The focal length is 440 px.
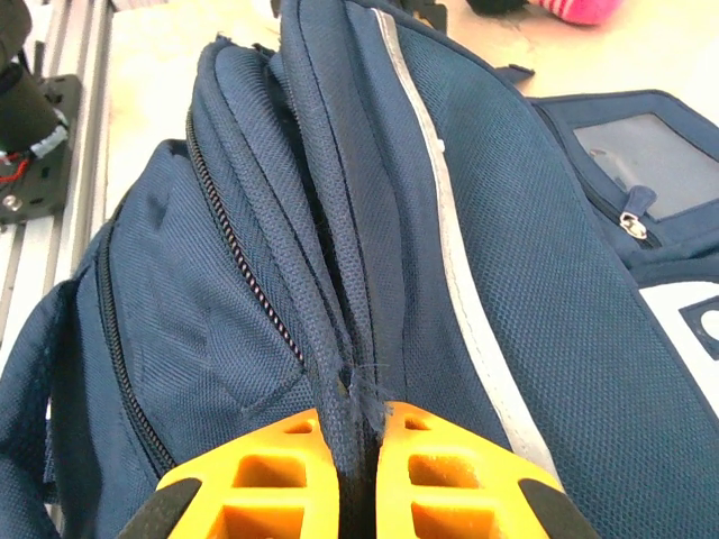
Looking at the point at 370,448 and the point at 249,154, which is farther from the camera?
the point at 249,154

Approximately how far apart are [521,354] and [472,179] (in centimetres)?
6.1

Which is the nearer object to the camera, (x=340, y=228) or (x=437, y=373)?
(x=340, y=228)

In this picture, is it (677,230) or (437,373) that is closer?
(437,373)

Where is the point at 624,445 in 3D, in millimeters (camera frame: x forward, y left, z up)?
(132, -80, -54)

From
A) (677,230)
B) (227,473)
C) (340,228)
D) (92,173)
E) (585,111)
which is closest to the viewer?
(227,473)

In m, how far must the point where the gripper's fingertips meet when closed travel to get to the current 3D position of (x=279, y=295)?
0.033

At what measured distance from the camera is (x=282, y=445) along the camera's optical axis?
0.238 ft

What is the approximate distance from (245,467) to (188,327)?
0.196 ft

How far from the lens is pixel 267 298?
0.102 metres

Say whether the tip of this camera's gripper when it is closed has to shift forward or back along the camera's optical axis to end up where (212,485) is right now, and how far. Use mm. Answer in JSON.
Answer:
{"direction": "back", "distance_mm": 33}

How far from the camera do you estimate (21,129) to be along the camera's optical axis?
376 mm

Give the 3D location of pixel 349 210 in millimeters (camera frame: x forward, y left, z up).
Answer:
(92, 1, 12)

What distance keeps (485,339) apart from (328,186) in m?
0.070

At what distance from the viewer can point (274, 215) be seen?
3.54 inches

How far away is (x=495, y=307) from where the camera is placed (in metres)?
0.136

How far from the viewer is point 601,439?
130 mm

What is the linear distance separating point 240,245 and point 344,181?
0.100ft

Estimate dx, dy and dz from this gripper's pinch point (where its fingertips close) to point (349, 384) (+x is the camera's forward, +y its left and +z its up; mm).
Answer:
(-17, 2, 14)

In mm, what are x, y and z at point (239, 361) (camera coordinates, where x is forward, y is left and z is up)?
(106, 28, -22)

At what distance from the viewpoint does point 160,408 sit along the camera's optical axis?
0.122 metres

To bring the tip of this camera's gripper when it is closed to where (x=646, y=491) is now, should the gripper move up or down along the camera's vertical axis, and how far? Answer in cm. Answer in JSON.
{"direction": "down", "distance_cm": 3.2}

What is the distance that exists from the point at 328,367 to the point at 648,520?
11.7 cm

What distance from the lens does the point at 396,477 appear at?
0.063 metres

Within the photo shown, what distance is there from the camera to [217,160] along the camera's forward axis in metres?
0.108

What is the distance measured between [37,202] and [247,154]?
1.202 ft

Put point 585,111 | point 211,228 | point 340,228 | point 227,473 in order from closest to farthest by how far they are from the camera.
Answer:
point 227,473
point 340,228
point 211,228
point 585,111
